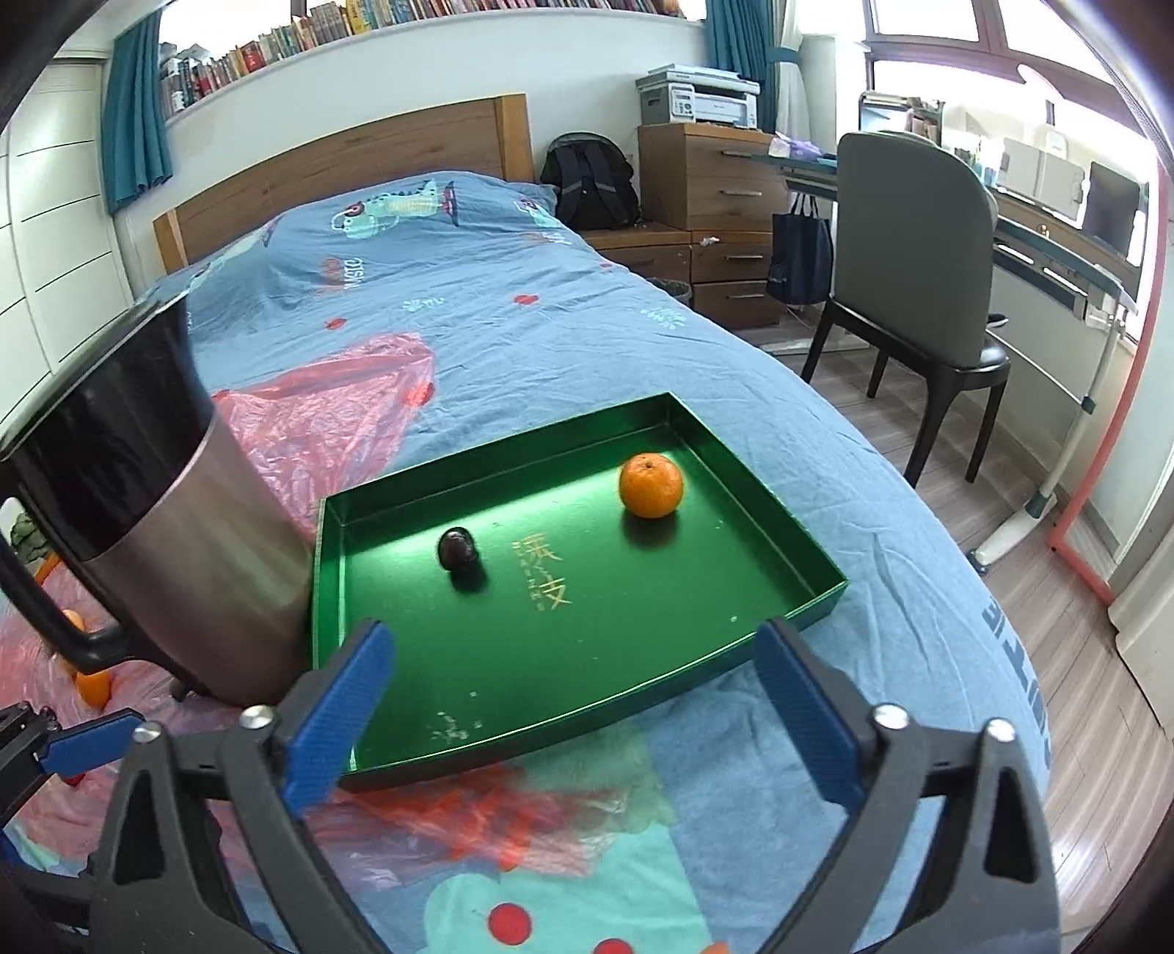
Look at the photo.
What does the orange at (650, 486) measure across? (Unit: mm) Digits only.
44
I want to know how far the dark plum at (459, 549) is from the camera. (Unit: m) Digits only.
0.279
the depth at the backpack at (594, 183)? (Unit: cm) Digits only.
135.1
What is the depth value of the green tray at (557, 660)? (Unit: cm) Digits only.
24.1
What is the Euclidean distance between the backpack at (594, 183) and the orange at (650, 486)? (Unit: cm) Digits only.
153.5
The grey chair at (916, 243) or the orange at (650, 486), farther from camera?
grey chair
